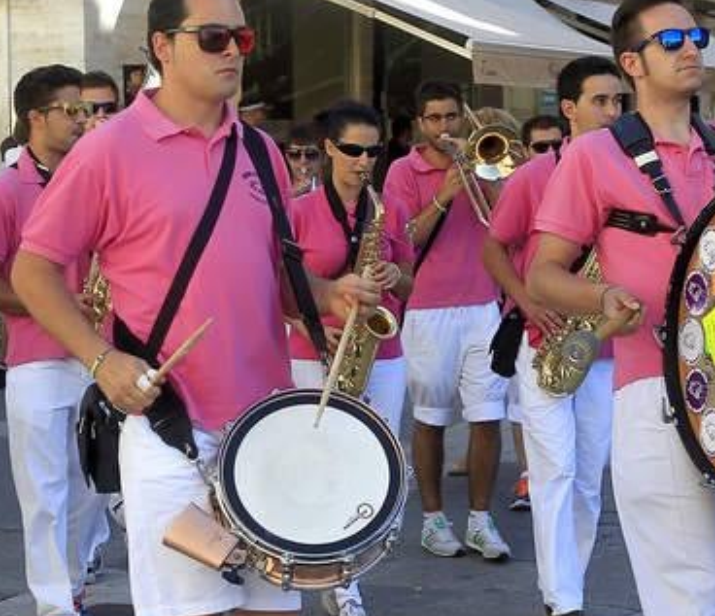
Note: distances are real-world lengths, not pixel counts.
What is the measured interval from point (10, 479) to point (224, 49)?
657cm

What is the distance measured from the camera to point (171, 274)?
15.6 feet

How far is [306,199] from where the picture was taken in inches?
314

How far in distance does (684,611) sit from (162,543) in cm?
125

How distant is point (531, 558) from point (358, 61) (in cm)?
1533

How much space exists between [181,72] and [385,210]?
3594 millimetres

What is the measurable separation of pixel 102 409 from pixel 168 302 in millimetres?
326

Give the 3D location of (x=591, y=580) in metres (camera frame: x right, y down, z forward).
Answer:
(0.93, 1.08, 8.53)

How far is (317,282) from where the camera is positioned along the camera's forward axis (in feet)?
16.3

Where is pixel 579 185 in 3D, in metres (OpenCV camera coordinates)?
(0.54, -0.30, 5.19)

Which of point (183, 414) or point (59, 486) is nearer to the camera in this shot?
point (183, 414)

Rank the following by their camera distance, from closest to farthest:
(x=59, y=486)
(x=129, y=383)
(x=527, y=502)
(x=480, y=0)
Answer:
(x=129, y=383) < (x=59, y=486) < (x=527, y=502) < (x=480, y=0)

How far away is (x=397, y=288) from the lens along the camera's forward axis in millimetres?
7178

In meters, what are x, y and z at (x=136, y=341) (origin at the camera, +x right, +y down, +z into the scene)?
(-0.50, 0.07, 4.78)

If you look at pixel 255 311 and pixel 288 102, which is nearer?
pixel 255 311

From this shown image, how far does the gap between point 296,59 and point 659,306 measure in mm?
17914

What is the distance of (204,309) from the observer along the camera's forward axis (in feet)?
15.6

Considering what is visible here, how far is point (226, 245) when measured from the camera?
4785 mm

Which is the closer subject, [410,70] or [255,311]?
[255,311]

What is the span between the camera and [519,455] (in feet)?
37.8

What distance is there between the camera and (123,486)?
15.9 feet

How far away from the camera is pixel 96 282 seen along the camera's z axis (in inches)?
271

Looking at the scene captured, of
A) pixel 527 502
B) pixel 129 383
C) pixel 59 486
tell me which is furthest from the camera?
pixel 527 502
